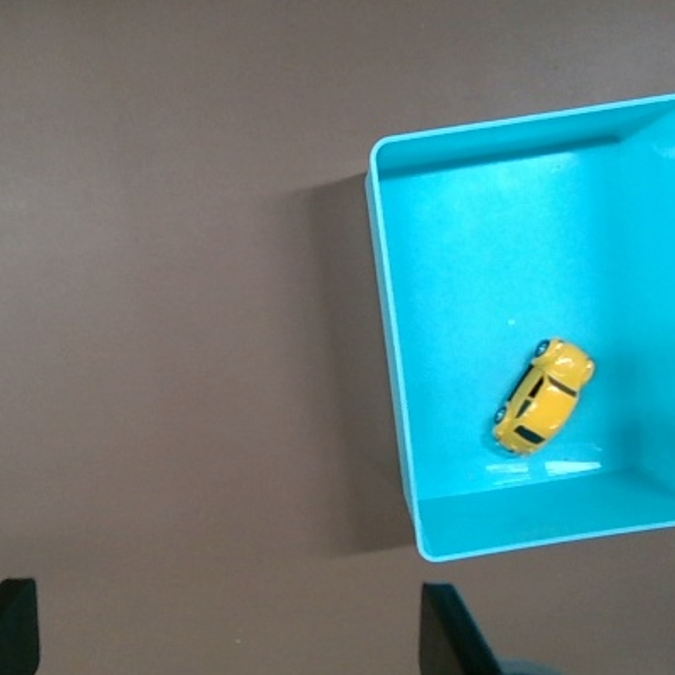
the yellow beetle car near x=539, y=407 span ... 10.5 cm.
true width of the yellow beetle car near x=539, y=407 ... 4.9 cm.
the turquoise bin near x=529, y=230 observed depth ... 56.9 cm.
